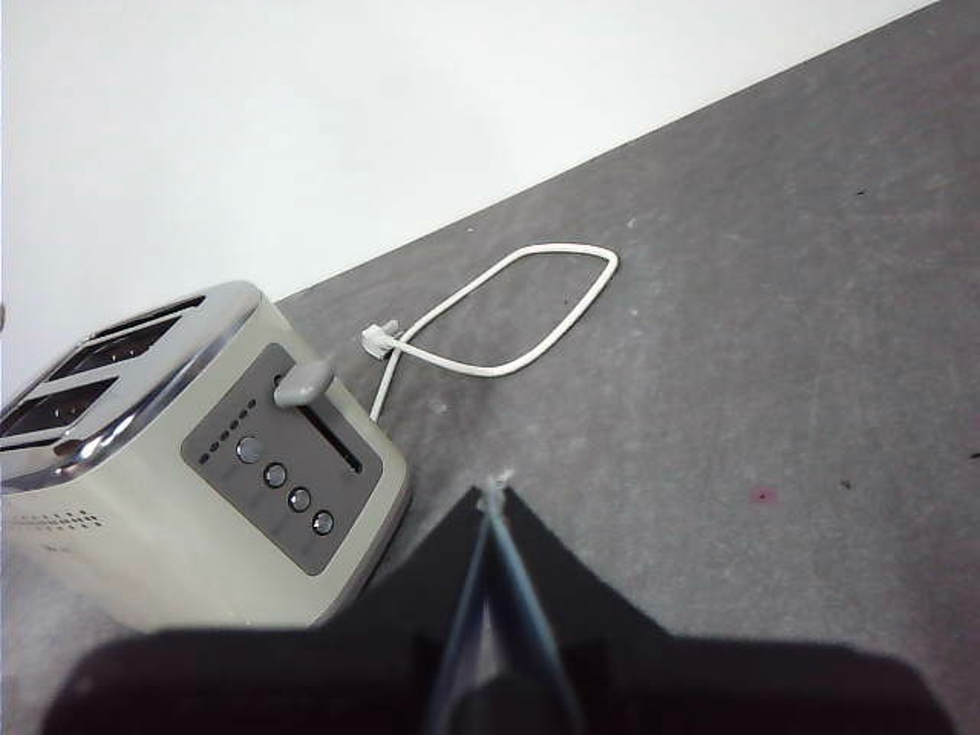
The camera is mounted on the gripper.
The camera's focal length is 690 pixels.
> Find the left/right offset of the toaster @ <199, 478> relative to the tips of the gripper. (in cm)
14.6 centimetres left
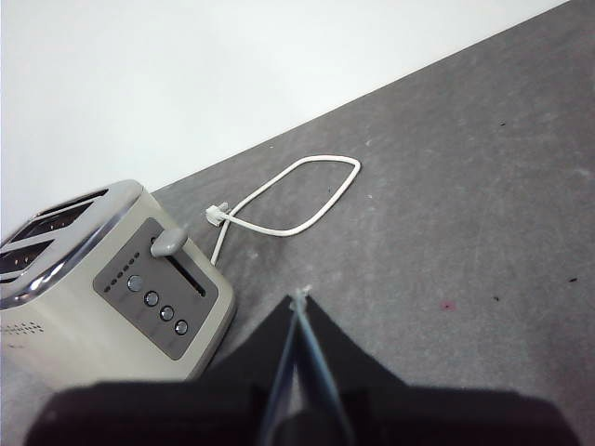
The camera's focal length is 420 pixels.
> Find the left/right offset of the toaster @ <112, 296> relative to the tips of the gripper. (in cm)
15.3 centimetres left
